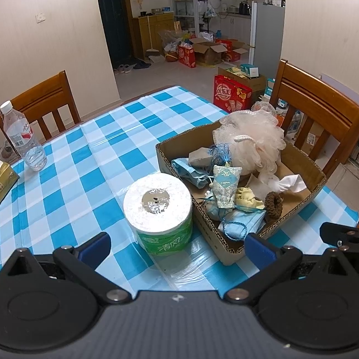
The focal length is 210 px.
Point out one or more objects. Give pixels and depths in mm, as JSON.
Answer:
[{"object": "toilet roll", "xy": [158, 209], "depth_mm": 279}]

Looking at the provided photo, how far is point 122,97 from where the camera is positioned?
7.677ft

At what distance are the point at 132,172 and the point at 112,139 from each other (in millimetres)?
154

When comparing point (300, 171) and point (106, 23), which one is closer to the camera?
point (300, 171)

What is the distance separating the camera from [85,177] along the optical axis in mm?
465

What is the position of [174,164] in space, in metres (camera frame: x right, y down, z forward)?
(-0.010, -0.031, 0.412)

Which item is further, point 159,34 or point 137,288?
point 159,34

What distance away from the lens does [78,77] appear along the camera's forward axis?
1.715 meters

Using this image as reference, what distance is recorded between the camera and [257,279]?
0.065 meters

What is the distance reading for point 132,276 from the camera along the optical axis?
1.025ft

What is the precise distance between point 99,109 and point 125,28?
2.311 meters

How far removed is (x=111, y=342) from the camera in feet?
0.123

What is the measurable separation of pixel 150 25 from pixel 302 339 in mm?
4073

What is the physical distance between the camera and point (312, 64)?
1239 mm

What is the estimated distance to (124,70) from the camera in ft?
9.955

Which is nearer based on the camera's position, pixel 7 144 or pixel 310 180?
pixel 310 180

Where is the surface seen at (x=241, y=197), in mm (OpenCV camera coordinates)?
(103, 29, 330)

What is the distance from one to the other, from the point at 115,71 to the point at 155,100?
119.30 inches
